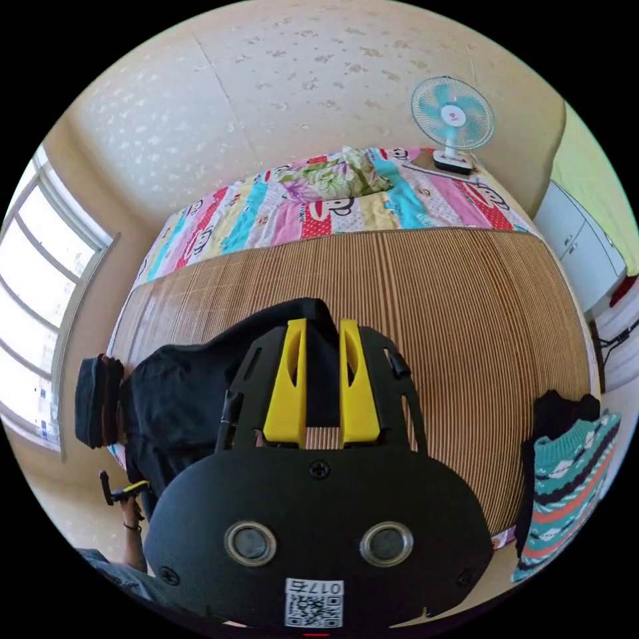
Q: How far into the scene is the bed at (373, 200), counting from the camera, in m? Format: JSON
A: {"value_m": 0.482}
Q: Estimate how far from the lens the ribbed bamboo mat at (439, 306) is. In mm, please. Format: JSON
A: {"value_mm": 311}
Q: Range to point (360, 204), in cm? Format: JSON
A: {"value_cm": 48.4}
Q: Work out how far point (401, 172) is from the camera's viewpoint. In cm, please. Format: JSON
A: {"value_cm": 51.8}
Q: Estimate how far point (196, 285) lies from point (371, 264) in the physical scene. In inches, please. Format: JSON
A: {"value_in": 20.9}
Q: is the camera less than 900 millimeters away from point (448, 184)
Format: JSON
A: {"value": true}
